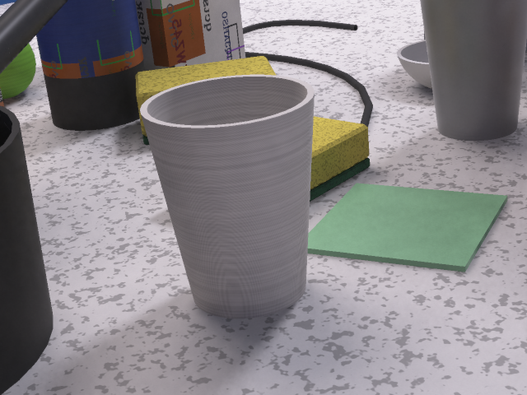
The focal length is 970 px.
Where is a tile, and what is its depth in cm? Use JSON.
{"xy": [407, 226], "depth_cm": 50.3}
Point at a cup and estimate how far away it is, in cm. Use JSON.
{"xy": [237, 187], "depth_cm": 40.4}
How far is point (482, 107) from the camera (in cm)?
60.7
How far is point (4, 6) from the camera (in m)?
1.241
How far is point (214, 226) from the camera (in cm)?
41.4
